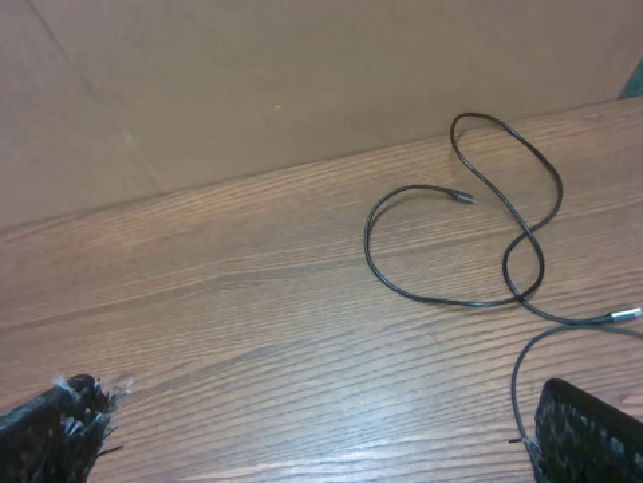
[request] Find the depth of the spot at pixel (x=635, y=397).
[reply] ~41.6 cm
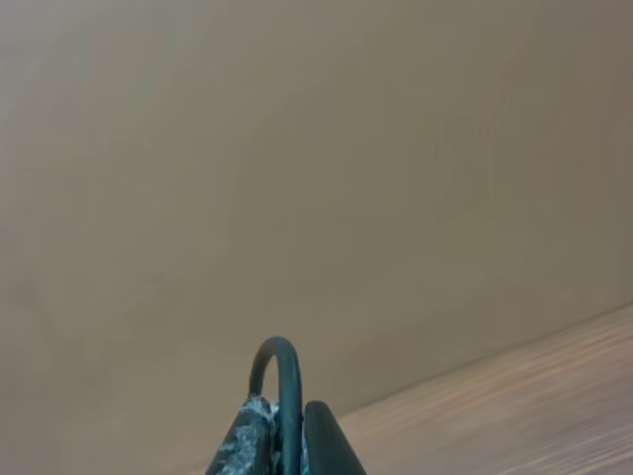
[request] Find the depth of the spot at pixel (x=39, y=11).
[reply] ~39.2 cm
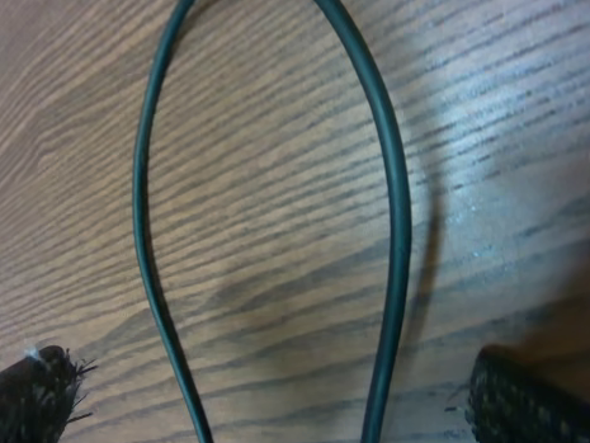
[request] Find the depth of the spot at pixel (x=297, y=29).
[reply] ~11.8 cm
